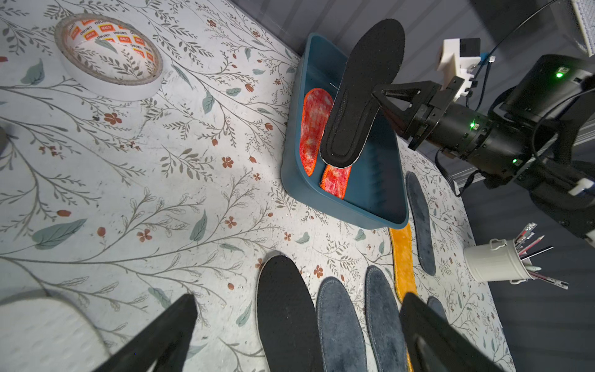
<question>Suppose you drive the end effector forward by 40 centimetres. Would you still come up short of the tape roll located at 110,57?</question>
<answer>Nope.</answer>
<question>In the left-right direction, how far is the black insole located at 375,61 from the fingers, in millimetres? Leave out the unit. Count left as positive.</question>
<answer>-118</answer>
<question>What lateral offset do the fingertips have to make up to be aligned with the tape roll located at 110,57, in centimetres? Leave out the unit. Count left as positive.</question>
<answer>22.3</answer>
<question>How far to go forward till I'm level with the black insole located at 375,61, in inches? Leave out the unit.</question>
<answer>11.8</answer>
